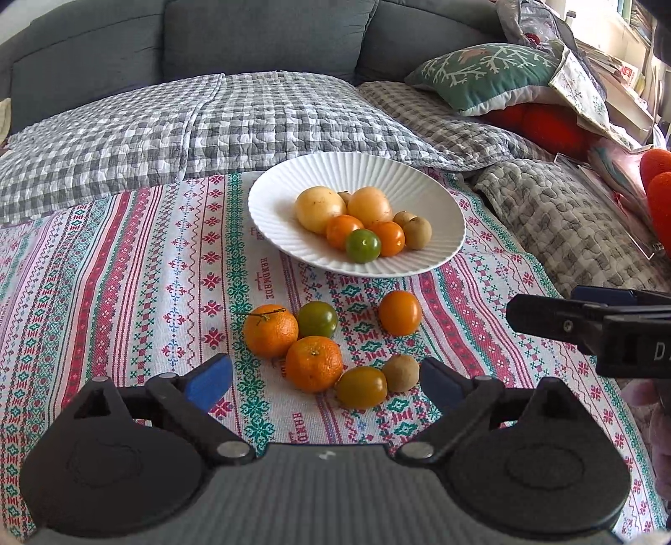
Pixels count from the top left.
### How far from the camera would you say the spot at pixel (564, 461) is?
Roughly 1.6 inches.

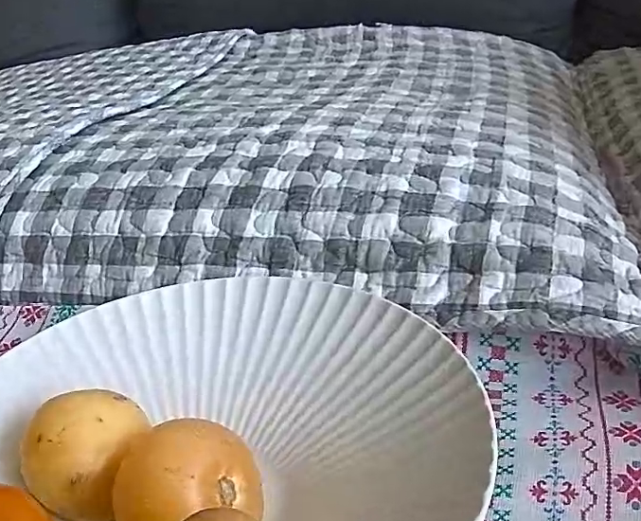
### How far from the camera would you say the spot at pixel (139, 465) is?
Roughly 8.1 inches.

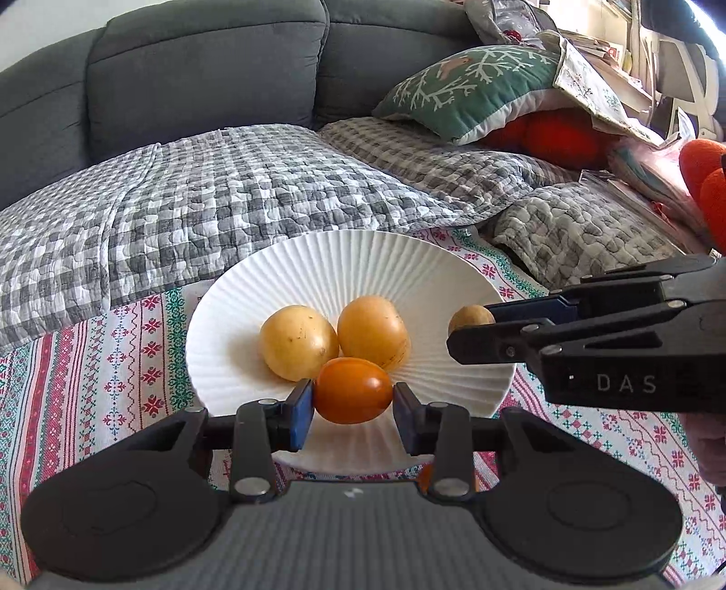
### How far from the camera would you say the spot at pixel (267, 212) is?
Roughly 12.2 inches.

